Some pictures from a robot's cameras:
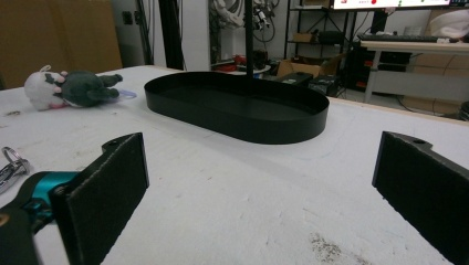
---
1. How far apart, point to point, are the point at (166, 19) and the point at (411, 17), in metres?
2.52
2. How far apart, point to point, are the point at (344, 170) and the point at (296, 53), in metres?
3.29
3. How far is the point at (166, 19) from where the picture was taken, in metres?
1.35
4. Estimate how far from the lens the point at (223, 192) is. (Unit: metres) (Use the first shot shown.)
0.20
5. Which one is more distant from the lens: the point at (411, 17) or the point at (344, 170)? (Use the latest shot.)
point at (411, 17)
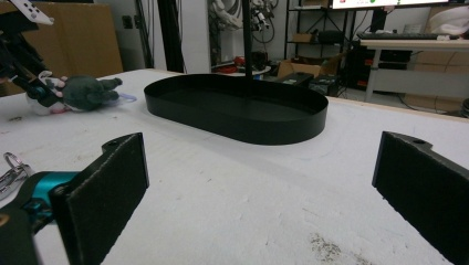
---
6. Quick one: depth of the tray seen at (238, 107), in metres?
0.38
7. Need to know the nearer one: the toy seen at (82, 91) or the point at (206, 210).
point at (206, 210)
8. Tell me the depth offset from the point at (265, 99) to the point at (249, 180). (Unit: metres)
-0.19
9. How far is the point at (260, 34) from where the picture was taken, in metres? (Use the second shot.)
3.44
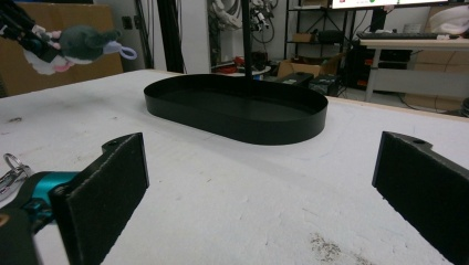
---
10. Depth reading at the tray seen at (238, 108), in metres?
0.38
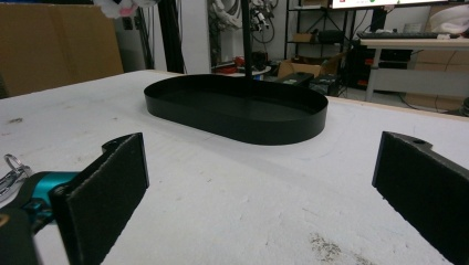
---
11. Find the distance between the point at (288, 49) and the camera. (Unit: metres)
3.32
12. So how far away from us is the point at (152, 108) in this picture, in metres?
0.36
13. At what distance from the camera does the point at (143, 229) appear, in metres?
0.17
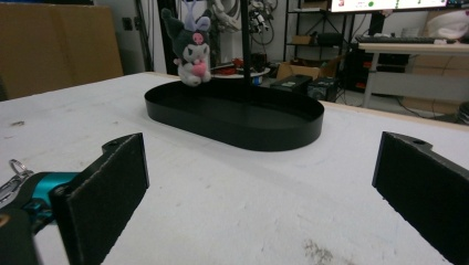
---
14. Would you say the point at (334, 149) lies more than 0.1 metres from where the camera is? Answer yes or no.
Yes.
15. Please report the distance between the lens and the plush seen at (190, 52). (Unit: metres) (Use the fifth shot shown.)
0.41
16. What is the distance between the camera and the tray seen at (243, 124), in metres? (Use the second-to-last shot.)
0.27
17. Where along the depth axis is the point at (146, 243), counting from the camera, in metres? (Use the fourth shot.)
0.16
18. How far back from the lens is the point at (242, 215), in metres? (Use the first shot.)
0.18
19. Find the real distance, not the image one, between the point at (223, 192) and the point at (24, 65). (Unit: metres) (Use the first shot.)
1.97
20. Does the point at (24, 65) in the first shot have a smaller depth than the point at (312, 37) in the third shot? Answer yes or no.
Yes.
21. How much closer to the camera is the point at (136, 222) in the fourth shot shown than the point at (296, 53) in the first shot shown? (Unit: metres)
3.06
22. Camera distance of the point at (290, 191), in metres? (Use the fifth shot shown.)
0.21
